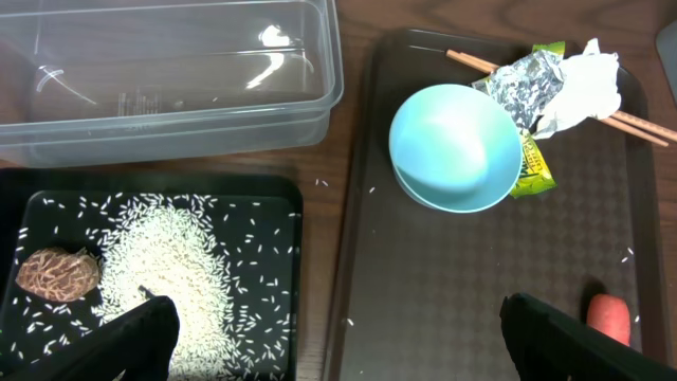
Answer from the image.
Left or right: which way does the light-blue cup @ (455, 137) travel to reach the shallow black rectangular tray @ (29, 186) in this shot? Left
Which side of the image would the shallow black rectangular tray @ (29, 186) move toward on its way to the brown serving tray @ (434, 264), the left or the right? Right
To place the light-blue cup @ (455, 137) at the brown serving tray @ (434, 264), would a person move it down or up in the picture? Down
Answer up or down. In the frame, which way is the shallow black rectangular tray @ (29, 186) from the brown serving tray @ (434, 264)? Up
